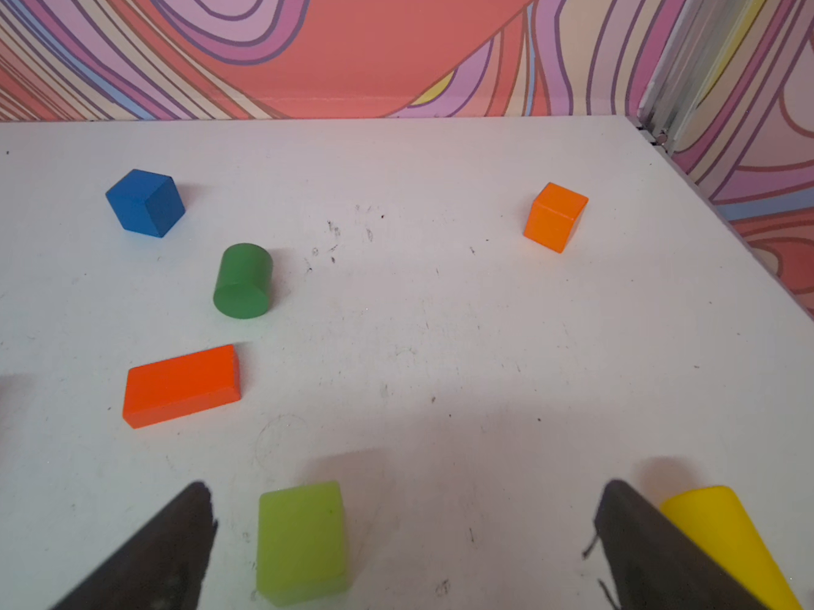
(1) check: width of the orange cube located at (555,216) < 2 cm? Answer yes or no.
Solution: No.
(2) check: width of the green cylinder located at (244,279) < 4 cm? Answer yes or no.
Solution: Yes.
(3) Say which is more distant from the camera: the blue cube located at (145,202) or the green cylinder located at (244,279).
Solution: The blue cube.
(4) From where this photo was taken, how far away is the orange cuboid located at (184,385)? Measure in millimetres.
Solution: 204 mm.
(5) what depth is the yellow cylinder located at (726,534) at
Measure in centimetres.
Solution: 15.5 cm.
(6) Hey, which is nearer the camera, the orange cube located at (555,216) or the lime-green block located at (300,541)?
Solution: The lime-green block.
